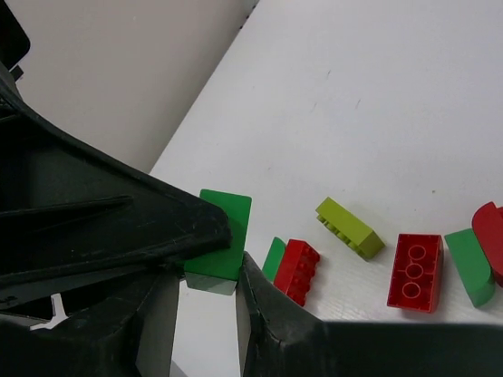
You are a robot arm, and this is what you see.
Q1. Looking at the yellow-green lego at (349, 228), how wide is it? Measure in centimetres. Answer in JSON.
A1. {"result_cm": 2.5}

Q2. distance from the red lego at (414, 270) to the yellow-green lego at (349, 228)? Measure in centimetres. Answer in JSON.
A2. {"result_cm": 6.4}

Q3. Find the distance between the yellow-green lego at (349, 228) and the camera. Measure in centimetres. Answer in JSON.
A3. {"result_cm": 32.3}

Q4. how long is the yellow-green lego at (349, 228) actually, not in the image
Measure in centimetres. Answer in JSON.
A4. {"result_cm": 7.1}

